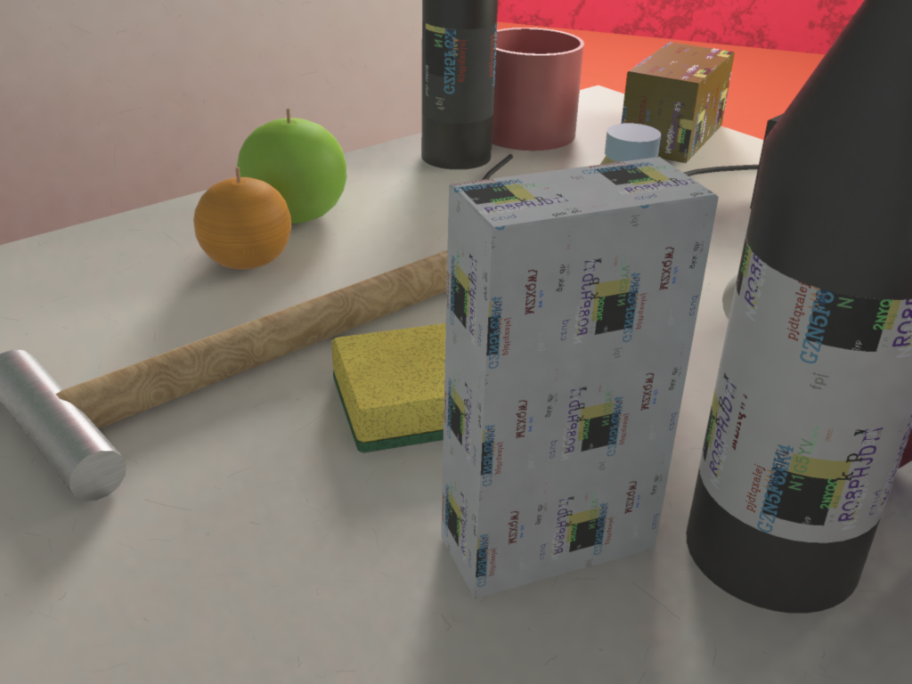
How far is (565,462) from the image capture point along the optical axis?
15.12 inches

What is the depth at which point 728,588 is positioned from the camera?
0.411 meters

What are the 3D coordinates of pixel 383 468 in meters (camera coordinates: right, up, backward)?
(-0.036, -0.062, -0.478)

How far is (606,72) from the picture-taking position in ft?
11.034

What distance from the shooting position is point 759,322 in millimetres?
354

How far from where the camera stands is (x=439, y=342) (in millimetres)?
528

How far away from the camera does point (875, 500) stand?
37.9 centimetres

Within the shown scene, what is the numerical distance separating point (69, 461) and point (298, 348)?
0.154 metres

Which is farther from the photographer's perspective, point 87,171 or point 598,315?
point 87,171

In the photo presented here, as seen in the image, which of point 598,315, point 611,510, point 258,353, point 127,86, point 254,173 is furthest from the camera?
point 127,86

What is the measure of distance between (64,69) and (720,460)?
709 mm

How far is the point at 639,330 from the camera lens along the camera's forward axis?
1.189 feet

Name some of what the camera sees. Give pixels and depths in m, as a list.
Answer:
- mug [536, 88]: 0.821 m

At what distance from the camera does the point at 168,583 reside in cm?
40.9

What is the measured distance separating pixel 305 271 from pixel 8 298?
186 mm

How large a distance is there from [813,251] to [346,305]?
0.305 m

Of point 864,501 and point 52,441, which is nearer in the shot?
point 864,501

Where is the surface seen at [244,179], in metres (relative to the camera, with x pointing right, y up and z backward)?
(-0.138, 0.106, -0.633)
